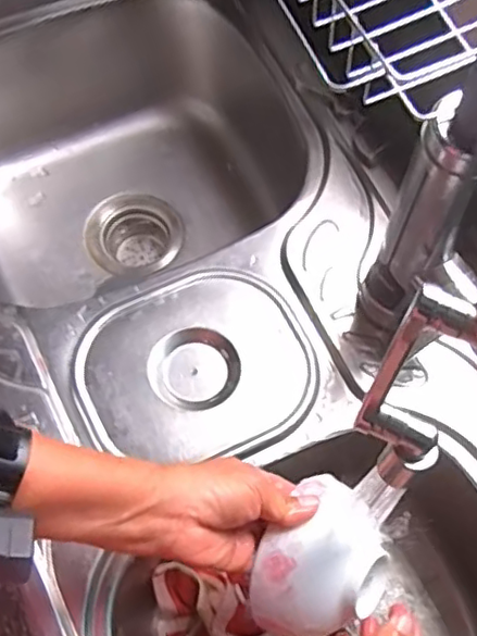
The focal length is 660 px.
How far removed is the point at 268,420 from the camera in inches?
20.91

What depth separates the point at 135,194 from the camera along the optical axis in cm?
83.5

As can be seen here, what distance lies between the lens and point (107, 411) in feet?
1.748

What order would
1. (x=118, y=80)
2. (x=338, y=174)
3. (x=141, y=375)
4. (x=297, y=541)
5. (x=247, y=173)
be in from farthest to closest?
(x=118, y=80)
(x=247, y=173)
(x=338, y=174)
(x=141, y=375)
(x=297, y=541)

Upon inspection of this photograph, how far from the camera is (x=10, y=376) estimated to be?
0.542m

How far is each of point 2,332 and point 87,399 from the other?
3.54 inches

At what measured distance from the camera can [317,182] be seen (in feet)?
2.097

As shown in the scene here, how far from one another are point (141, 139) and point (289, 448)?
18.70 inches

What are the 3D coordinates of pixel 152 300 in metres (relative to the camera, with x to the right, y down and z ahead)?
(-0.072, -0.012, 0.576)

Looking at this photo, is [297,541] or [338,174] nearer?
[297,541]

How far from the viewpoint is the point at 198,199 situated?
82.7 centimetres

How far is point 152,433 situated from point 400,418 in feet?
0.838

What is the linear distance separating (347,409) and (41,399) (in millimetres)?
249

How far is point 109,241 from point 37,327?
11.22 inches

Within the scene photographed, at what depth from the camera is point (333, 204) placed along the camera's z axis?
2.037ft

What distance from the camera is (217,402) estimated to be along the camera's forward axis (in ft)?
1.765

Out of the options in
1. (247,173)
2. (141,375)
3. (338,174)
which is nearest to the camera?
(141,375)

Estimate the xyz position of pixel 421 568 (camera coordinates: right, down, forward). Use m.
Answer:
(0.181, 0.248, 0.616)

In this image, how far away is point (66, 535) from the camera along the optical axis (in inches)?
14.31

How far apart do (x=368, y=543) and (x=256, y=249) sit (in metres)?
0.285

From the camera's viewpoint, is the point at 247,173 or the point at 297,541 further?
the point at 247,173

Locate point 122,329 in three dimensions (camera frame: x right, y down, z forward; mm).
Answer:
(-97, 13, 564)
